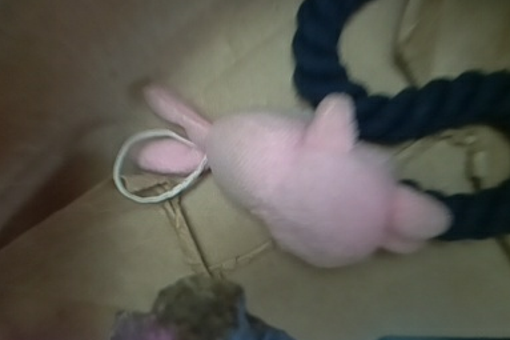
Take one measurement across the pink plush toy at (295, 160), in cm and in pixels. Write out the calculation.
Actual span ≈ 4.4 cm
Edges: (259, 221), (334, 95)
Apparent span = sqrt((334 - 259)^2 + (221 - 95)^2) = 147 px
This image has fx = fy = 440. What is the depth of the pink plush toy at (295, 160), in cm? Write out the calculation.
Distance from the camera = focal length * actual span / apparent span = 440 * 4.4 / 147 = 13.2 cm
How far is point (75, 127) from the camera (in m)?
0.159
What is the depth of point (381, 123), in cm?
14.3
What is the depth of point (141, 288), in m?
0.172
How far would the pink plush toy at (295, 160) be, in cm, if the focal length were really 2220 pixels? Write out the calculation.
Distance from the camera = focal length * actual span / apparent span = 2220 * 4.4 / 147 = 66.4 cm
